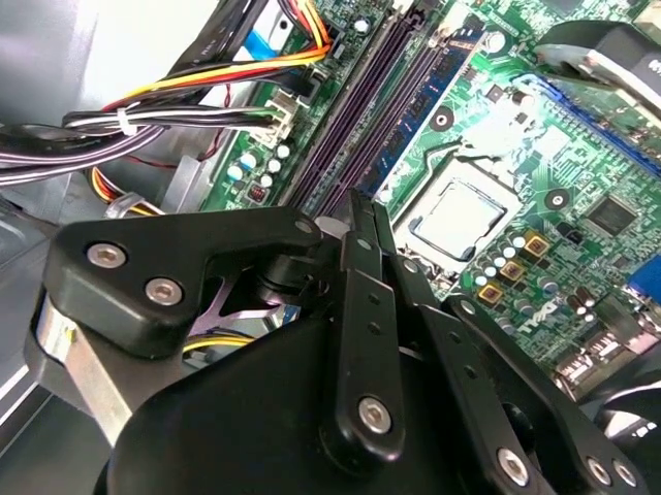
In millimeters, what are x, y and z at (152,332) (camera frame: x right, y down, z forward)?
(-30, 15, 69)

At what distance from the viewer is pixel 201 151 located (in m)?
0.226

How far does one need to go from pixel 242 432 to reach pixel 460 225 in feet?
0.587

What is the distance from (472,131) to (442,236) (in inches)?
2.20

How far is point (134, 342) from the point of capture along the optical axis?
0.070 m

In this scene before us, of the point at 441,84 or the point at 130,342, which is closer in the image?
the point at 130,342

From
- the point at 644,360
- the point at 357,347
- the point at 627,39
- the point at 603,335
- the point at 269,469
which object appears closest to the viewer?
the point at 269,469

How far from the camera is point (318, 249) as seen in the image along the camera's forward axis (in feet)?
0.403

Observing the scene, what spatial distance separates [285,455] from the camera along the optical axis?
6.0 centimetres

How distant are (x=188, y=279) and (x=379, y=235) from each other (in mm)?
81

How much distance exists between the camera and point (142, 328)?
0.069 meters

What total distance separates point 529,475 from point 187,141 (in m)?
0.216

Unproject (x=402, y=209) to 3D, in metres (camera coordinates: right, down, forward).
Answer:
(0.038, -0.018, 0.215)

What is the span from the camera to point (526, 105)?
188mm

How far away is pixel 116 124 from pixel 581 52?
15.8 cm

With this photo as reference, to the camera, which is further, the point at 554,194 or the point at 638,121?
the point at 554,194

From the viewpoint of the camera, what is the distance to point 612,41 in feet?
0.384

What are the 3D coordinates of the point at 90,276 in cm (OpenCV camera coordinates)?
(-4.1, 0.6, 6.9)

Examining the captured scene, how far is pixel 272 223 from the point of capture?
0.367 ft

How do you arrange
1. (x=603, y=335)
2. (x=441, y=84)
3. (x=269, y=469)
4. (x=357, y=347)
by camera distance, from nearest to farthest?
(x=269, y=469) < (x=357, y=347) < (x=441, y=84) < (x=603, y=335)

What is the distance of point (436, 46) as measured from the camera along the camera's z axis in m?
0.176

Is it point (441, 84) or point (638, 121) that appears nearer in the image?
point (638, 121)

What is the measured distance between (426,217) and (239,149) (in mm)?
103
